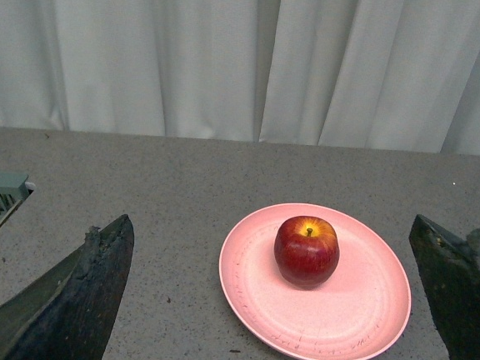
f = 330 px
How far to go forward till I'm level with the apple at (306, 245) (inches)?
7.6 inches
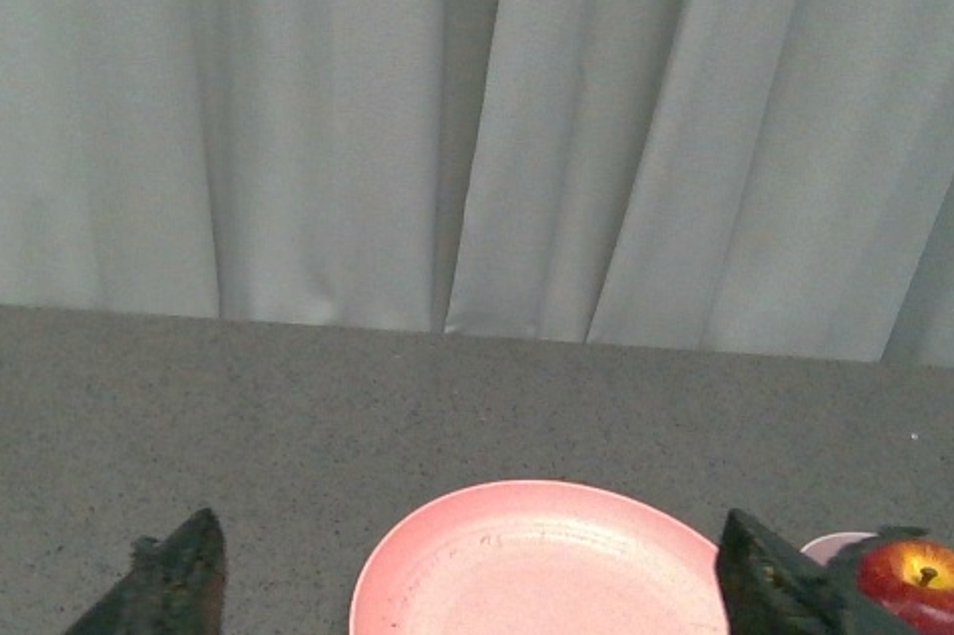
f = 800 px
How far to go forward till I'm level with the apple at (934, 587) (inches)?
7.9 inches
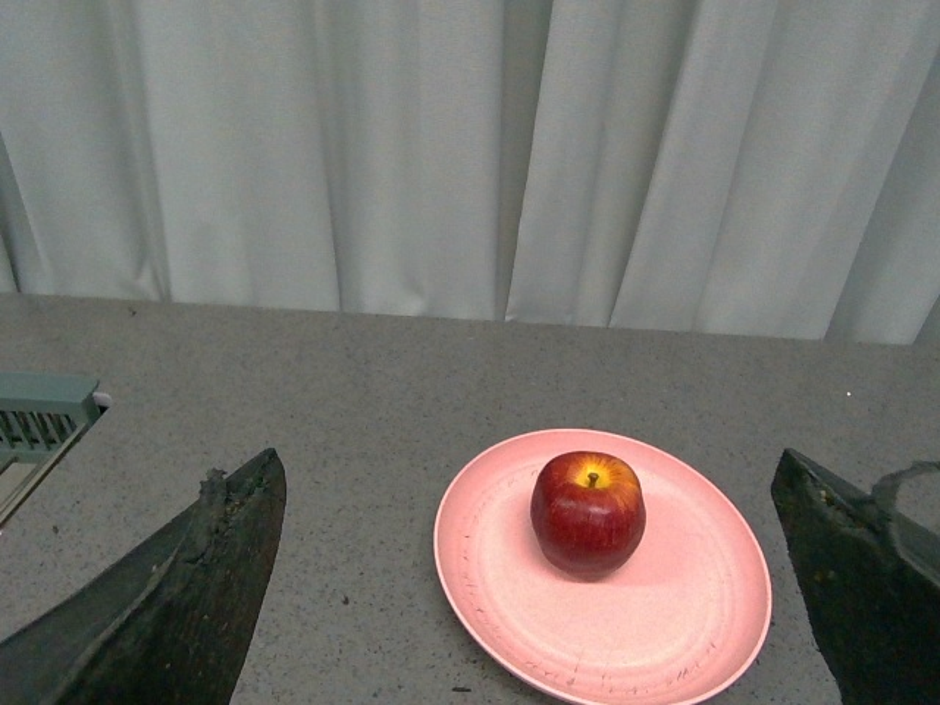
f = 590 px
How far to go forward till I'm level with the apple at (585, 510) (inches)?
7.5 inches
